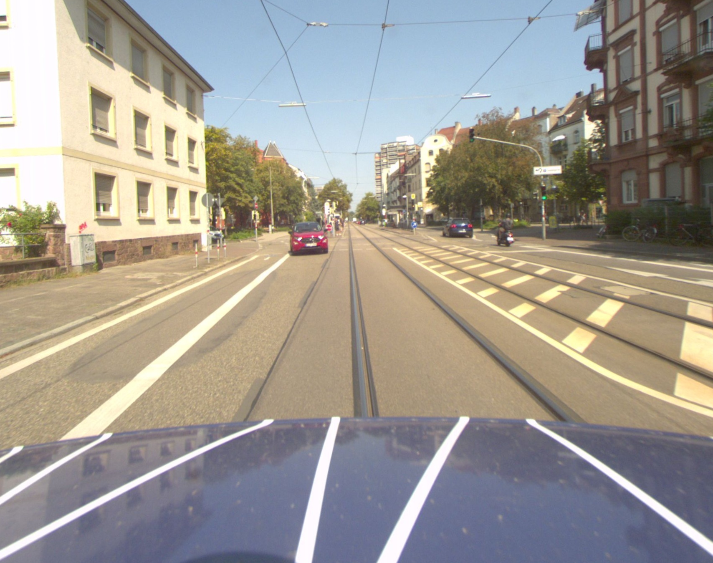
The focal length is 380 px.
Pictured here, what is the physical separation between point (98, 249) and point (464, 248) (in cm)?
1680

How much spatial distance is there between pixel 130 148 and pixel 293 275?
9229 millimetres

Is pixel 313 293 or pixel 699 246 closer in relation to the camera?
pixel 313 293

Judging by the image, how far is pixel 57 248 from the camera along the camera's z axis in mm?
11054

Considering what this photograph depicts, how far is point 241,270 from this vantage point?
14480 mm

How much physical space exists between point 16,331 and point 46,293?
161 inches

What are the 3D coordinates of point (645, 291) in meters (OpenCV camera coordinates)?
(6.00, 0.15, 8.43)

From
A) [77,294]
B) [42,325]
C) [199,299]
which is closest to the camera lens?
[42,325]

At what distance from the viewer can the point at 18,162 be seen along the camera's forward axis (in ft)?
35.4

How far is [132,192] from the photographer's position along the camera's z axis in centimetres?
1475

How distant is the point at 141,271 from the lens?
44.5 feet

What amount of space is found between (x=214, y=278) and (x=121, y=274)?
11.1 ft

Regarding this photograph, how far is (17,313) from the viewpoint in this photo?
7.45 meters

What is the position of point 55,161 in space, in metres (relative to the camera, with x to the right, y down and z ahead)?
(-9.34, -3.69, 10.83)

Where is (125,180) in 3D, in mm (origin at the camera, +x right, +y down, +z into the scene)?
(-9274, -4026, 14212)

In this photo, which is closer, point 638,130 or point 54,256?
point 54,256

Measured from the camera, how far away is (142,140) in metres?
15.6

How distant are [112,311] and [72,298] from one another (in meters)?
2.14

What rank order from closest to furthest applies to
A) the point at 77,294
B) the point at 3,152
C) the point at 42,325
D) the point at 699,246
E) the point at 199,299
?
the point at 42,325 < the point at 199,299 < the point at 77,294 < the point at 3,152 < the point at 699,246

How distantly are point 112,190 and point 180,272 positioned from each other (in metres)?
4.27

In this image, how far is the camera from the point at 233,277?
12067 millimetres

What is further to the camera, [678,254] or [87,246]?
[678,254]

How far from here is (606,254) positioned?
15367 mm
